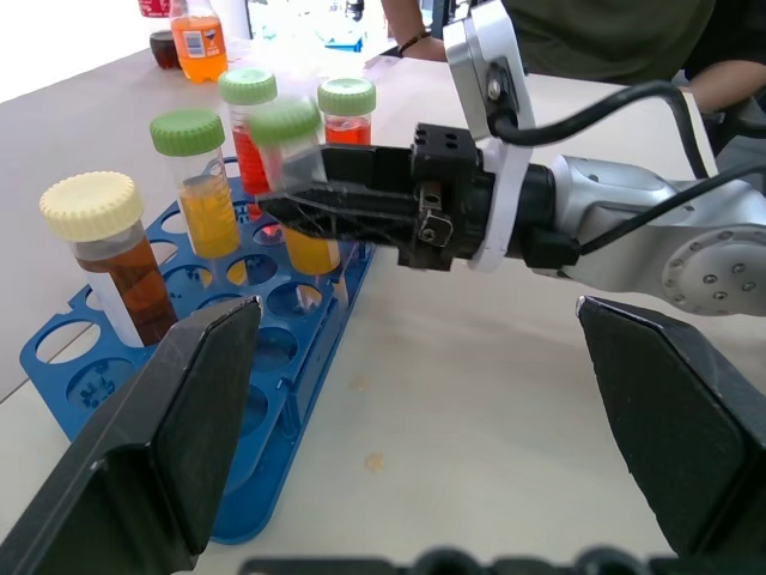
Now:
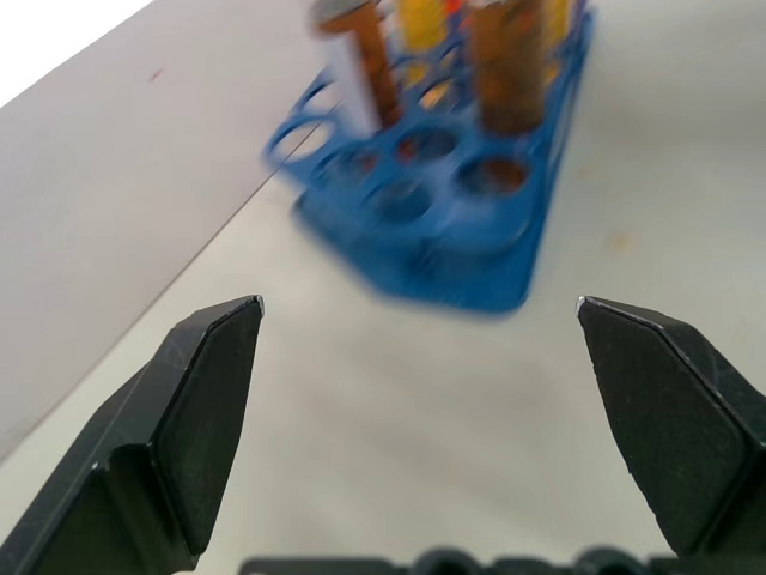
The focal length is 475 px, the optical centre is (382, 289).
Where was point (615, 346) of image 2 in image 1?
on the gripper
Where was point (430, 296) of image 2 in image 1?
hidden
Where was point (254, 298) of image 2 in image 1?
on the gripper
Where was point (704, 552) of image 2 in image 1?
on the gripper
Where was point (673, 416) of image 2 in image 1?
on the gripper
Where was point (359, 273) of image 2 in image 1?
hidden
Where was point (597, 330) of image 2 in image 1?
on the gripper
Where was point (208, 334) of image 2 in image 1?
on the gripper
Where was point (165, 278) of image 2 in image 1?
out of view
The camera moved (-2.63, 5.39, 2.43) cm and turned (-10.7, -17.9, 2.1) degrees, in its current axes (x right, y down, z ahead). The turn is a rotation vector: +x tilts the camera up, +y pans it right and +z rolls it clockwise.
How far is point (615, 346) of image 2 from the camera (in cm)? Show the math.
In image 1: it moves with the camera, so can't triangulate
Depth ≈ 9.0 cm
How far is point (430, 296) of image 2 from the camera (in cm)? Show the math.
In image 1: hidden, so can't triangulate
Depth ≈ 20.6 cm
